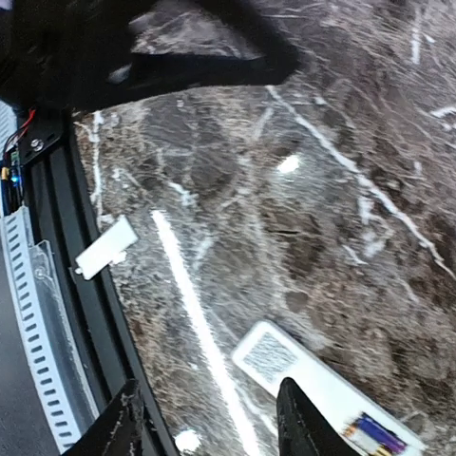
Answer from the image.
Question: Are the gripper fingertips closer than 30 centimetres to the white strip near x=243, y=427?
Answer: yes

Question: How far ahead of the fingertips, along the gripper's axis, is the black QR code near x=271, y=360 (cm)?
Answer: 7.6

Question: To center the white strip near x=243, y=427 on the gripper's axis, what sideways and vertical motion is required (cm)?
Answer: right 2.5, down 13.2

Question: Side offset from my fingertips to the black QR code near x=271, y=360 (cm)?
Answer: right 3.9

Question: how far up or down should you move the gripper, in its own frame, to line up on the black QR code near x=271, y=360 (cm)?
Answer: down 7.1

